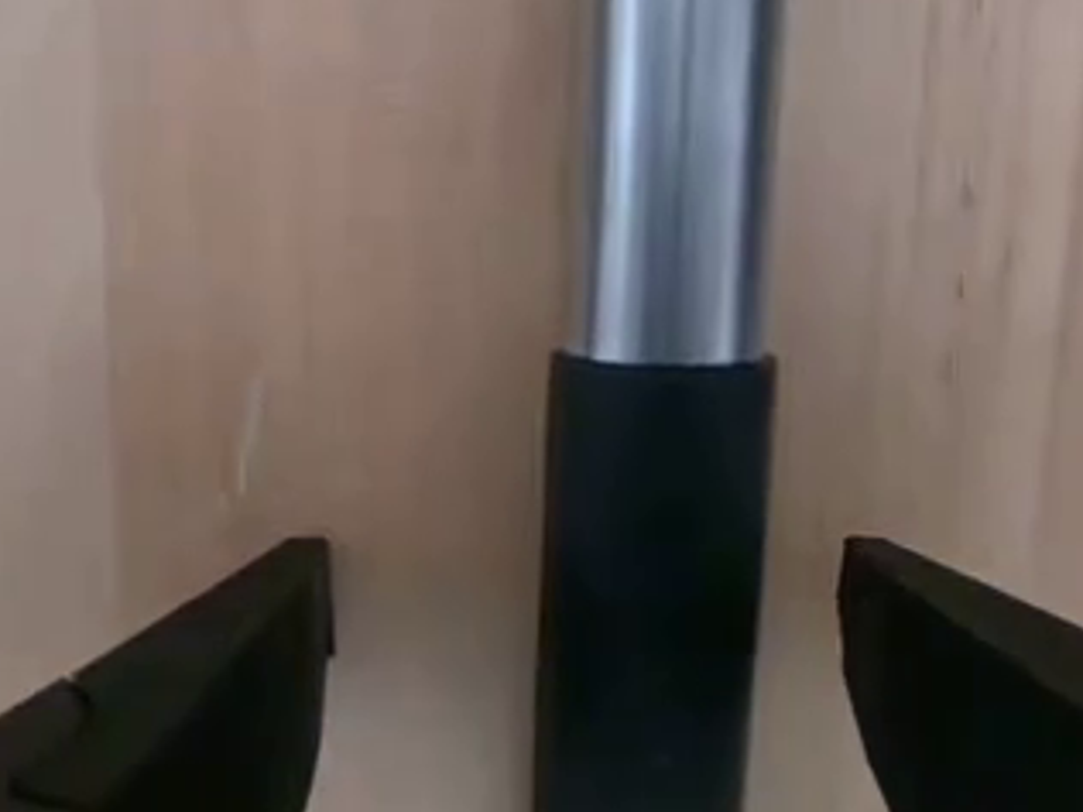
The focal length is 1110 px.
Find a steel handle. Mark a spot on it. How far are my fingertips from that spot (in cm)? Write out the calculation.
Where the fingertips would meet: at (592, 598), depth: about 11.0 cm
Steel handle: at (676, 49), depth: about 9.3 cm
Forward = object depth - fingertip depth = 9.3 - 11.0 = -1.7 cm
Right of the fingertips: about 0.6 cm
Down from the fingertips: about -4.9 cm
Total distance = sqrt(forward^2 + right^2 + down^2) = sqrt((-1.7)^2 + 0.6^2 + (-4.9)^2) = 5.2 cm
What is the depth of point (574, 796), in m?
0.11
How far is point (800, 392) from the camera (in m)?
0.12
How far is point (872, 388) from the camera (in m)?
0.12
